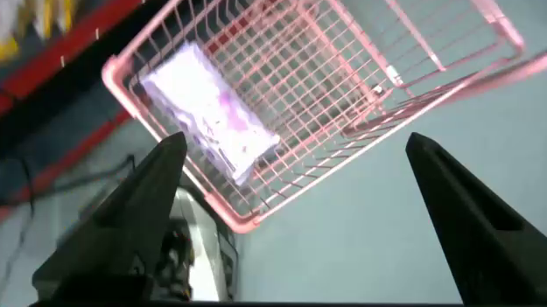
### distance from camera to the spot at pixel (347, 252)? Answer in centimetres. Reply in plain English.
Measured from the camera, the spot at pixel (347, 252) is 108.3 cm away.

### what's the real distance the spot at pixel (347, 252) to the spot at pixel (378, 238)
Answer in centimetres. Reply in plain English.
The spot at pixel (347, 252) and the spot at pixel (378, 238) sit about 12.7 cm from each other.

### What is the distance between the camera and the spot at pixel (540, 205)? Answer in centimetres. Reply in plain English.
The range from the camera to the spot at pixel (540, 205) is 119.3 cm.

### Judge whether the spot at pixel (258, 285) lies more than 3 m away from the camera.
No

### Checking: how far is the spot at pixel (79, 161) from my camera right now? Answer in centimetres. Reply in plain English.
The spot at pixel (79, 161) sits 110.2 cm from the camera.

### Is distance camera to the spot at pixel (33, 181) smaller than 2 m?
Yes

